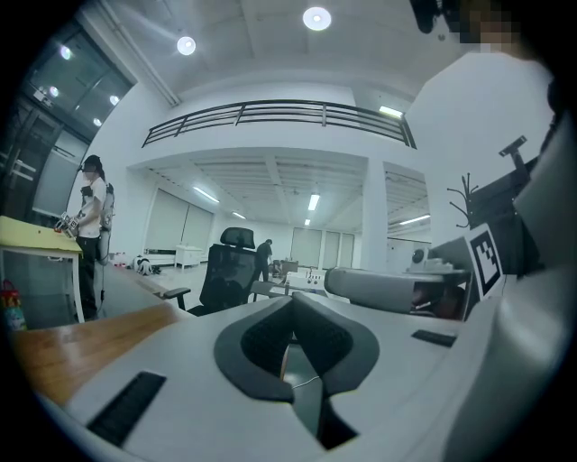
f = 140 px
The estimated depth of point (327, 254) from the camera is 231.8 inches.
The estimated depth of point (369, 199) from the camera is 58.8 inches.
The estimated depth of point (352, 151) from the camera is 60.4 inches.
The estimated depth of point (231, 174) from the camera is 116.2 inches.
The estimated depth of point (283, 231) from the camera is 231.9 inches.
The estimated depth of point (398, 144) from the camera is 59.7 inches.
